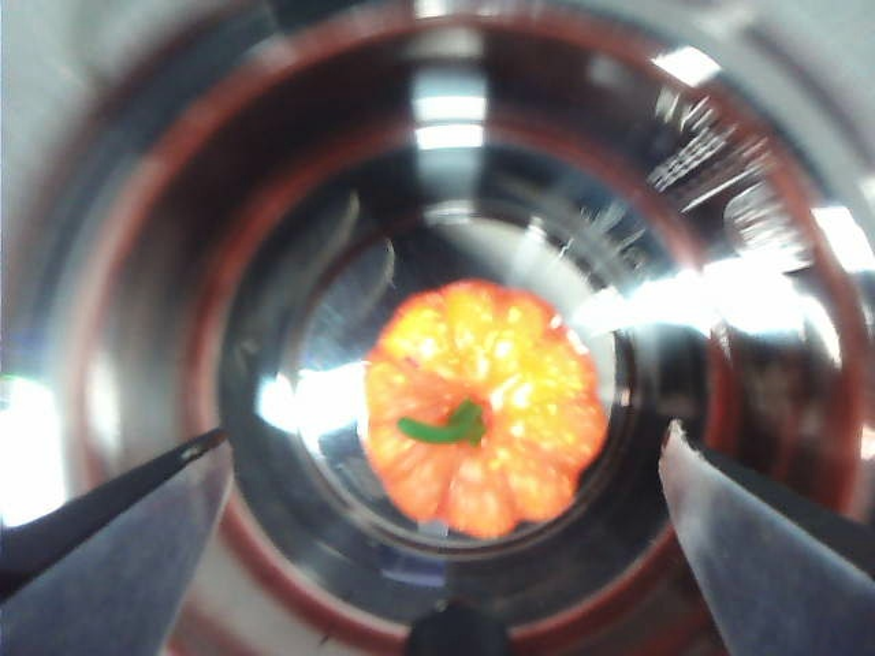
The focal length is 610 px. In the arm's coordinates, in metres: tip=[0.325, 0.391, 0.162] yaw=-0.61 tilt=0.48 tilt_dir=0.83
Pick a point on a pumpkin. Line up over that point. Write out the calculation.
Pumpkin: pixel (487, 406)
Spot straight below the gripper: (438, 433)
Offset right in the image ≈ 0.014 m
Offset up in the image ≈ 0.008 m
Image right, in the arm's axes = (cos(yaw), sin(yaw)) = (cos(-0.61), sin(-0.61)) = (0.820, -0.573)
Image up, in the arm's axes = (-sin(yaw), cos(yaw)) = (0.573, 0.820)
Move = offset right × image right + offset up × image up = 0.014 × (0.820, -0.573) + 0.008 × (0.573, 0.820) = (0.016, -0.001) m
Goal = tip + move = (0.325, 0.391) + (0.016, -0.001) = (0.341, 0.390) m
Length of the move = √(0.016² + (-0.001)²) = 0.016 m
Already lined up (within 0.02 m)? 0.016 < 0.02, so yes
